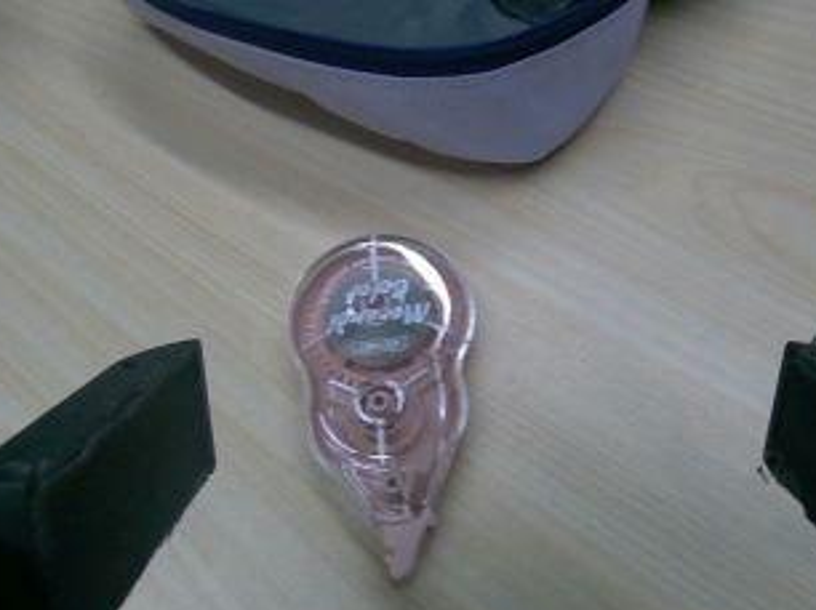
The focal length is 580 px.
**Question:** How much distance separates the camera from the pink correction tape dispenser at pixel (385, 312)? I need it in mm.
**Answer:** 160 mm.

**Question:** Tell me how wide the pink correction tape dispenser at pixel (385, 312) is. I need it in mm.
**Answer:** 41 mm.

